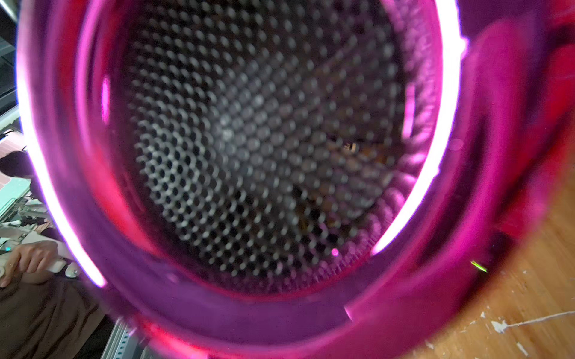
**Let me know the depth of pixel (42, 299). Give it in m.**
~0.736 m.

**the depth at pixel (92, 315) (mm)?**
~788 mm.

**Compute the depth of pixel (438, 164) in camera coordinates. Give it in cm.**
~6.6 cm.

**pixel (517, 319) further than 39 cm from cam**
No.

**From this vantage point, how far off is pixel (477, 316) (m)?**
~0.241 m.

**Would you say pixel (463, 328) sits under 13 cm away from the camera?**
No.

